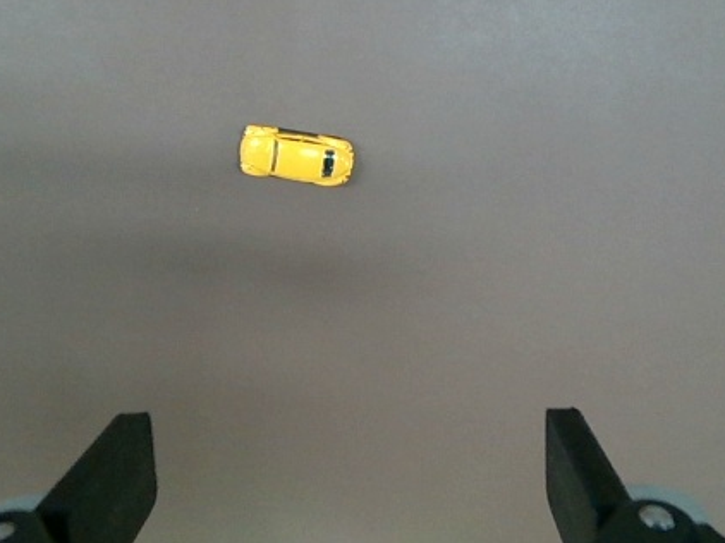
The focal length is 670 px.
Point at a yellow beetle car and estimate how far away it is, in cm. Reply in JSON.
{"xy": [272, 150], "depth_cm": 60.4}
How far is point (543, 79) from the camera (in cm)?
62.5
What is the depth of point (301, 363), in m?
0.68
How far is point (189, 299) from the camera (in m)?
0.68
